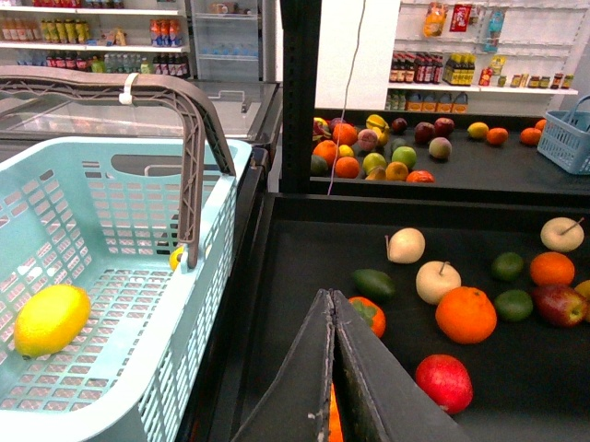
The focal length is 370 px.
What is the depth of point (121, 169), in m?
0.49
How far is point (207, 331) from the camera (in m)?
0.42
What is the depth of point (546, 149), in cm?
145.0
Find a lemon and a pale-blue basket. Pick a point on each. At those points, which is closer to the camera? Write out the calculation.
Lemon: at (51, 319), depth ≈ 37.7 cm
Pale-blue basket: at (138, 193), depth ≈ 49.9 cm
Compare the depths: 37.7 < 49.9
Closer to the camera: lemon
